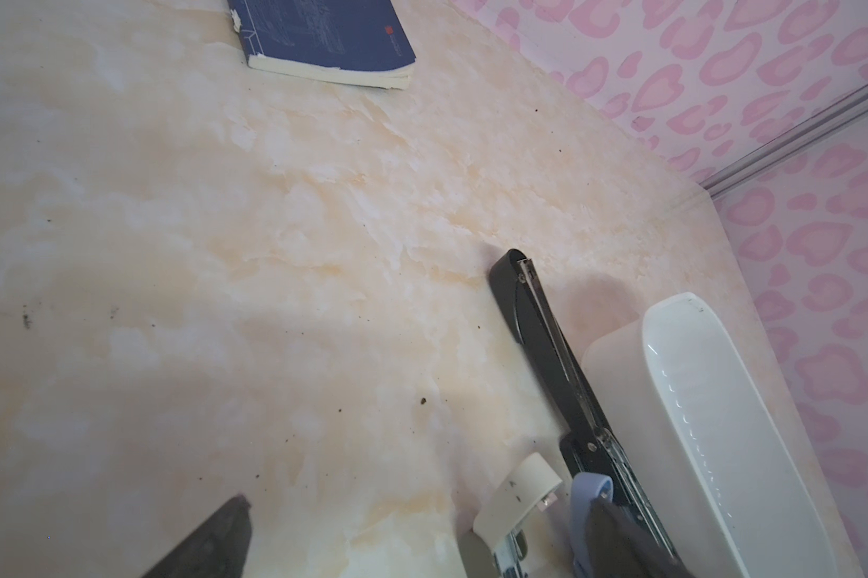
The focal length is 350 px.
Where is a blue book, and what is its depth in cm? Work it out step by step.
Location: (330, 40)
Opposite edges: (242, 44), (410, 44)
Size in pixels = 410 − 242 = 168 px
Real size ≈ 12.9 cm
Distance = focal length × real size ÷ size in pixels = 350 × 12.9 ÷ 168 = 26.9 cm
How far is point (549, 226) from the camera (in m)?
0.360
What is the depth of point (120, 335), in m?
0.153
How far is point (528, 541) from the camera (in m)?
0.222
